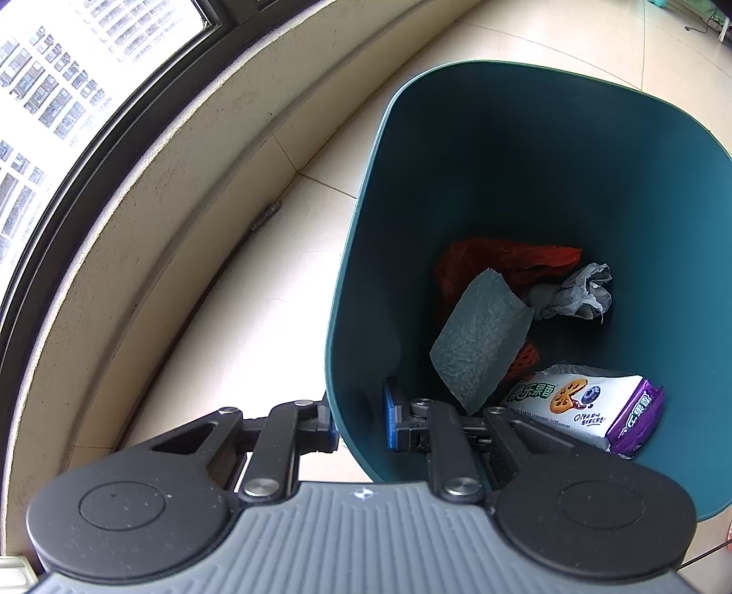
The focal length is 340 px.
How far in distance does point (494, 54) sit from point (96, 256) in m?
0.775

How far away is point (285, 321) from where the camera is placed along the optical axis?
41.5 cm

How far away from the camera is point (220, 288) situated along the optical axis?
0.451 m

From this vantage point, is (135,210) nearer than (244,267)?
Yes

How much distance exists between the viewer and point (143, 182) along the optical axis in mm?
319

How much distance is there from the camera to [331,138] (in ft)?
1.623

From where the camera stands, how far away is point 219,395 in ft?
1.331

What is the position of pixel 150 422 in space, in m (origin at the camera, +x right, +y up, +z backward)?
(-0.318, -0.166, -0.417)

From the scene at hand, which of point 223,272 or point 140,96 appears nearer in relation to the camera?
point 140,96

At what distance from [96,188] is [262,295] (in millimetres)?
272

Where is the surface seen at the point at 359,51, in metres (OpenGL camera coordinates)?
(-0.004, 0.447, -0.451)

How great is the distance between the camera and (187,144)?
13.34 inches

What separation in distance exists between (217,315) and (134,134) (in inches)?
10.85

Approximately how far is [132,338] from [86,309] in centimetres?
9.3

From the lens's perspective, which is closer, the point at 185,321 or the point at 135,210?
the point at 135,210

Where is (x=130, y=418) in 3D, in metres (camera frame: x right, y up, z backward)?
(-0.381, -0.175, -0.441)

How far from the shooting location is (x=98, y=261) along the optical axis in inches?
12.34

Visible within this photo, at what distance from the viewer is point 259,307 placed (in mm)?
429

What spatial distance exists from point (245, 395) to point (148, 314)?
0.188m

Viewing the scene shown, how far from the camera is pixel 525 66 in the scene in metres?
0.135

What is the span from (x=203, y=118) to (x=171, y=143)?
0.052 metres
